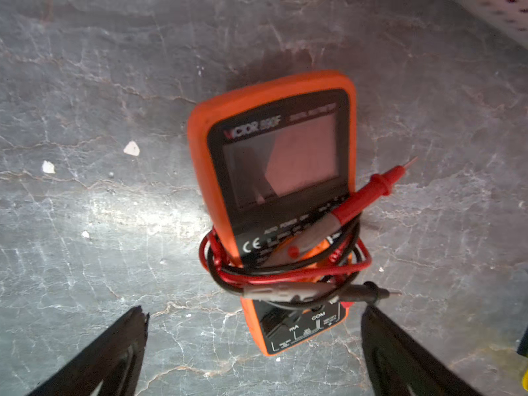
Compared with the white perforated basket near 508,15, which side is the orange multimeter near 272,134 on in the image, left or right?
=> Left.
Up or down in the image: which way must the orange multimeter near 272,134 move to reach the white perforated basket near 508,15?
=> Up.
